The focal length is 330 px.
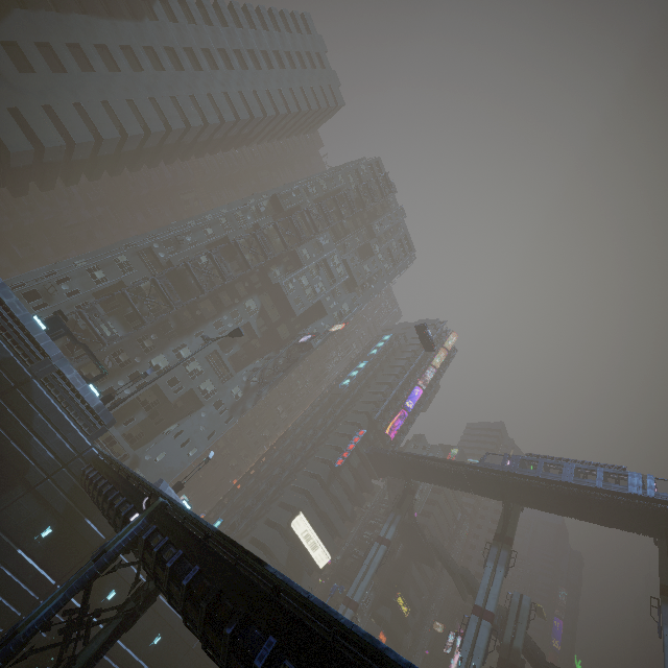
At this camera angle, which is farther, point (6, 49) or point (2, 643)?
point (6, 49)

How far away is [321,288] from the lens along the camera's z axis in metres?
56.6

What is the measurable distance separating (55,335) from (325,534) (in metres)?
45.8

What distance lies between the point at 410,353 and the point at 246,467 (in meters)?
44.2

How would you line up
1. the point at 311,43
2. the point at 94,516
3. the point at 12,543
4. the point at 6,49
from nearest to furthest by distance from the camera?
the point at 12,543 → the point at 94,516 → the point at 6,49 → the point at 311,43

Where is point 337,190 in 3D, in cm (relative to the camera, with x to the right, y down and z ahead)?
(74, -2895, 6738)

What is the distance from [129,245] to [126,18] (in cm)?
2882

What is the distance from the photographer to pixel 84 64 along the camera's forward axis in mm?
38250

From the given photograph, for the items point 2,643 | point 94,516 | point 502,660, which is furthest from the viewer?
point 502,660

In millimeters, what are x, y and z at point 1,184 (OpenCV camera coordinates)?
(-39533, -17811, 39719)

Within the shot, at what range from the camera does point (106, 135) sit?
127 ft

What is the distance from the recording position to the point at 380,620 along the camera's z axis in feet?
189

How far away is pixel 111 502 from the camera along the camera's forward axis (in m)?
16.7

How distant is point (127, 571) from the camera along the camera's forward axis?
79.6ft

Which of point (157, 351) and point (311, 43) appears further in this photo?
point (311, 43)

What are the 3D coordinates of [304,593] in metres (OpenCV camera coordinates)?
(-0.64, 5.61, 7.23)

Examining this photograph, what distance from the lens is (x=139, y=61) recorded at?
42.0 metres

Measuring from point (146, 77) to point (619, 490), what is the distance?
7387cm

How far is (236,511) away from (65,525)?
35.2 metres

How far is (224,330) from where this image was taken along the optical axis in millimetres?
46781

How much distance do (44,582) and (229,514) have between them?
33.5 m

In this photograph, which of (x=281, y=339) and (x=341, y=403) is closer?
(x=281, y=339)

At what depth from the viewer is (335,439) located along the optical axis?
193ft
